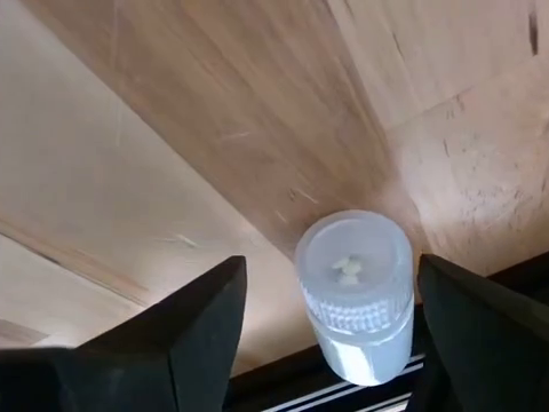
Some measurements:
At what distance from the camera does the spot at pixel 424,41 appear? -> About 6.8 centimeters from the camera.
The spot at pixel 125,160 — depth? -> It's 8.2 centimeters away.
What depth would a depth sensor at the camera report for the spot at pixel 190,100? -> It's 7.3 centimeters away.
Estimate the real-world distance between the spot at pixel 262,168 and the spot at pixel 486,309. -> It comes to 5.6 centimeters.
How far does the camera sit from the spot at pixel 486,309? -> Close to 6.9 centimeters.
